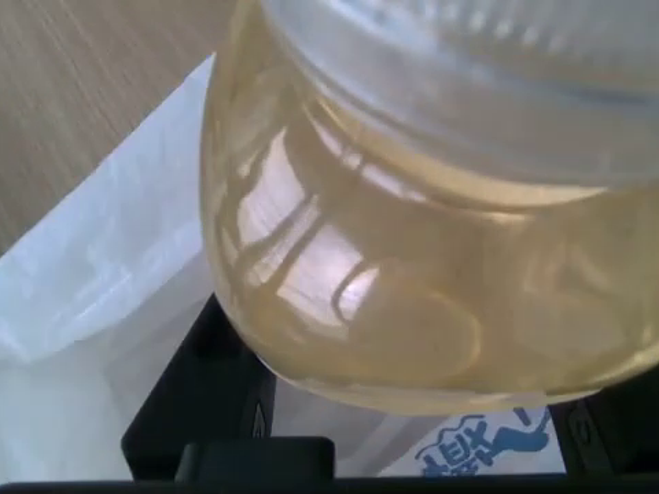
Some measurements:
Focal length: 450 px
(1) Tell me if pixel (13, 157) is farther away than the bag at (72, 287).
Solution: Yes.
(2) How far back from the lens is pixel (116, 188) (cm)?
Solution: 14.7 centimeters.
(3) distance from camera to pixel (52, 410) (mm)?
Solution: 173 millimeters.
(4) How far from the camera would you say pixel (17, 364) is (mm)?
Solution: 163 millimeters.
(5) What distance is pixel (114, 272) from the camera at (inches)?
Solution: 5.9 inches.
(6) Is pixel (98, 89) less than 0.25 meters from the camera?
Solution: No.
